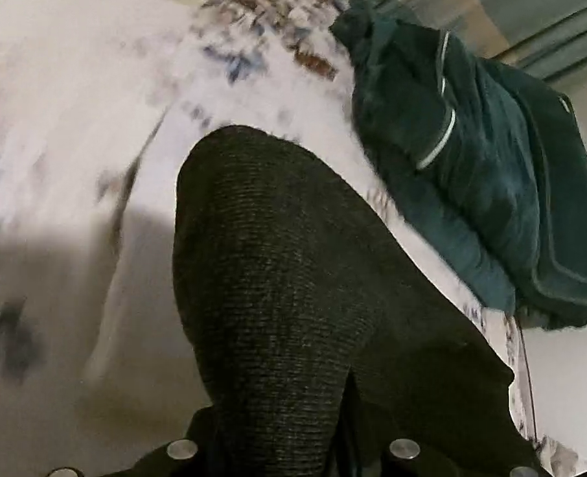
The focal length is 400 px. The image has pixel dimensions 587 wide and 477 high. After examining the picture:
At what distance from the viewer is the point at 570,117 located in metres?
0.825

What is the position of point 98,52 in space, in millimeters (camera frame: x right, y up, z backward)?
(-177, 172, -305)

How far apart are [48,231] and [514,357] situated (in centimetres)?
90.5

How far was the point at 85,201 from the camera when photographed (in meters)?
0.256

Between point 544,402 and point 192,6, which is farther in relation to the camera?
point 544,402

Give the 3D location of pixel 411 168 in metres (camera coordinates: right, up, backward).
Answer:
(0.175, 0.105, -0.570)

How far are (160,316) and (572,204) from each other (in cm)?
85.0

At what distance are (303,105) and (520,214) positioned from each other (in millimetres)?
423

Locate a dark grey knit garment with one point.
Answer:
(280,270)

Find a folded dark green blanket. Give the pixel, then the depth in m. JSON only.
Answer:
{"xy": [475, 166], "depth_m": 0.570}

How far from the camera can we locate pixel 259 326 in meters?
0.086

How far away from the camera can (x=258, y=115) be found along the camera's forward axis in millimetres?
438

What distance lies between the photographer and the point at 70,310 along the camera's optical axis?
0.220 metres

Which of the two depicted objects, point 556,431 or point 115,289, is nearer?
point 115,289

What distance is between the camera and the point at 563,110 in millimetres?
828

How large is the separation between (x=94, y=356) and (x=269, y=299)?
0.187 metres

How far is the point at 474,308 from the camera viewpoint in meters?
0.679

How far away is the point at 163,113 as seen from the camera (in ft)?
1.109

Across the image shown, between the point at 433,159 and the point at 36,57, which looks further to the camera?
the point at 433,159
